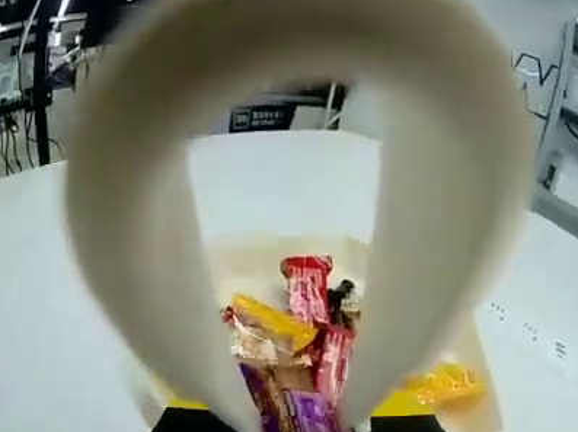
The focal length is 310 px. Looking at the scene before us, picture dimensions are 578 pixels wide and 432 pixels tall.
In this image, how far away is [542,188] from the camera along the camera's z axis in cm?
126.9

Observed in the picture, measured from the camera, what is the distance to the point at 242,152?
1.948 feet

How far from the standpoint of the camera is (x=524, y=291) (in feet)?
0.95

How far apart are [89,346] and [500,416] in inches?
11.28

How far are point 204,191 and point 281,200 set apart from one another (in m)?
0.10

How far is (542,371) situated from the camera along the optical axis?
176 mm

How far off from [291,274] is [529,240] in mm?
494

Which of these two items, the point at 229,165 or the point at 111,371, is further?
the point at 229,165

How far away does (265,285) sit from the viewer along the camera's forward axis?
0.23 meters

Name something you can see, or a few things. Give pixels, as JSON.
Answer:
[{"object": "shallow cream container", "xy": [235, 262]}]

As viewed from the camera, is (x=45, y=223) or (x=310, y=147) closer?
(x=45, y=223)

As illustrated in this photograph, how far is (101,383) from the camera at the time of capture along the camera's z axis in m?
0.14

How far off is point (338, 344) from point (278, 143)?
0.59m

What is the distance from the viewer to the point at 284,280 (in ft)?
0.80

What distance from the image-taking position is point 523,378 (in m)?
0.17

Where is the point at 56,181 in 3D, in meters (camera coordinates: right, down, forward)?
(-0.355, -0.062, 0.369)

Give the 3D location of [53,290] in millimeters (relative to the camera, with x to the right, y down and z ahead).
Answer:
(-193, 55, 190)

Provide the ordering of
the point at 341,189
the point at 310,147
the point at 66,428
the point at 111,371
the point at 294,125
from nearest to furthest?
the point at 66,428
the point at 111,371
the point at 341,189
the point at 310,147
the point at 294,125
